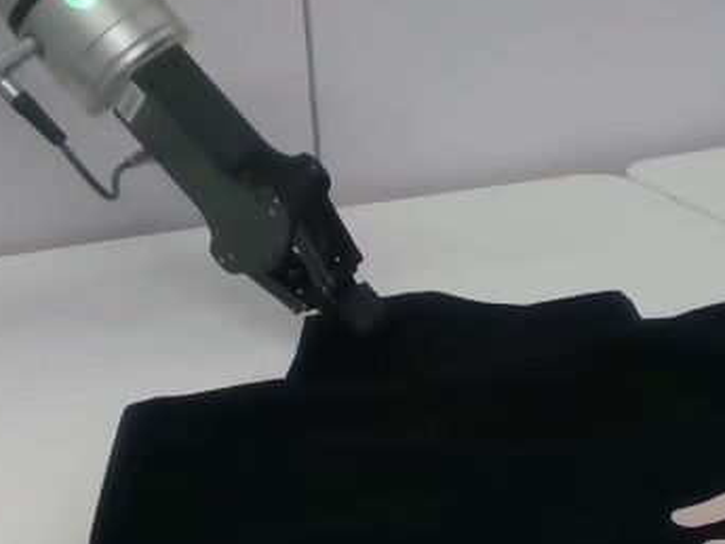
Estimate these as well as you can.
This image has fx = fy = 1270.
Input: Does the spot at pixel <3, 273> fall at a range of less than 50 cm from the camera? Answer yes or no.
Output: No.
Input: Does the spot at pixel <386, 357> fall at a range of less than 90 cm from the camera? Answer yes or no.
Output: Yes.
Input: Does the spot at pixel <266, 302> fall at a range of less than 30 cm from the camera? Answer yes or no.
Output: No.
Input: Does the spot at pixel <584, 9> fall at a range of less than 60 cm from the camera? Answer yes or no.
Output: No.
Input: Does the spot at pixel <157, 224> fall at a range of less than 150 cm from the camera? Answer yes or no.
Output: Yes.
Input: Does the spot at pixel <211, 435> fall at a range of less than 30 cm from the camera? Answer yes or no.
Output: No.
